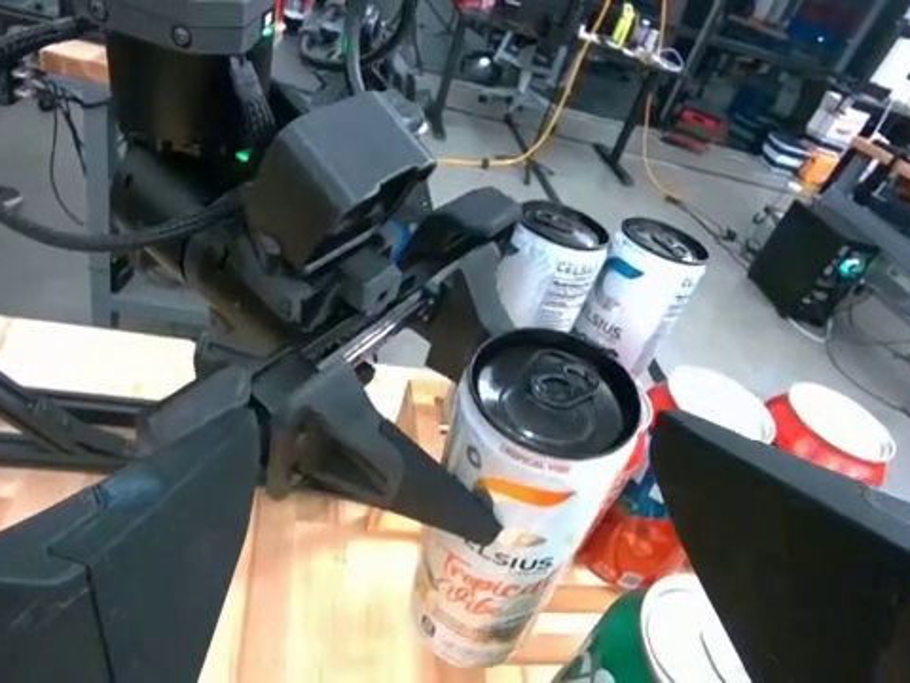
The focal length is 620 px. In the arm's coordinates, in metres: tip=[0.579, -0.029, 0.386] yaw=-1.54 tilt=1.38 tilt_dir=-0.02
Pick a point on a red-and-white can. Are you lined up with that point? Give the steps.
Red-and-white can: at (827, 429)
Going straight down, the gripper lands: below the picture
Gap right in the picture ≈ 0.224 m
Gap up in the picture ≈ 0.155 m
Picture right, in the arm's axes = (cos(yaw), sin(yaw)) = (cos(-1.54), sin(-1.54)) = (0.031, -1.000)
Picture up, in the arm's axes = (-sin(yaw), cos(yaw)) = (1.000, 0.031)
Move = gap right × picture right + gap up × picture up = 0.224 × (0.031, -1.000) + 0.155 × (1.000, 0.031) = (0.162, -0.219) m
Target = tip + move = (0.579, -0.029) + (0.162, -0.219) = (0.741, -0.248) m
Length of the move = √(0.162² + (-0.219)²) = 0.272 m
Lined up (within 0.02 m)? 0.272 ≥ 0.02, so no
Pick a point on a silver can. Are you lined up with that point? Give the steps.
Silver can: at (554, 257)
Going straight down, the gripper lands: below the picture
Gap right in the picture ≈ 0.077 m
Gap up in the picture ≈ 0.215 m
Picture right, in the arm's axes = (cos(yaw), sin(yaw)) = (cos(-1.54), sin(-1.54)) = (0.031, -1.000)
Picture up, in the arm's axes = (-sin(yaw), cos(yaw)) = (1.000, 0.031)
Move = gap right × picture right + gap up × picture up = 0.077 × (0.031, -1.000) + 0.215 × (1.000, 0.031) = (0.217, -0.070) m
Target = tip + move = (0.579, -0.029) + (0.217, -0.070) = (0.796, -0.099) m
Length of the move = √(0.217² + (-0.070)²) = 0.228 m
Lined up (within 0.02 m)? 0.228 ≥ 0.02, so no
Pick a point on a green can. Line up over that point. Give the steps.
Green can: at (658, 642)
Going straight down, the gripper lands: below the picture
Gap right in the picture ≈ 0.088 m
Gap up in the picture ≈ 0.027 m
Picture right, in the arm's axes = (cos(yaw), sin(yaw)) = (cos(-1.54), sin(-1.54)) = (0.031, -1.000)
Picture up, in the arm's axes = (-sin(yaw), cos(yaw)) = (1.000, 0.031)
Move = gap right × picture right + gap up × picture up = 0.088 × (0.031, -1.000) + 0.027 × (1.000, 0.031) = (0.030, -0.087) m
Target = tip + move = (0.579, -0.029) + (0.030, -0.087) = (0.609, -0.116) m
Length of the move = √(0.030² + (-0.087)²) = 0.092 m
Lined up to begin with (within 0.02 m)? 0.092 ≥ 0.02, so no
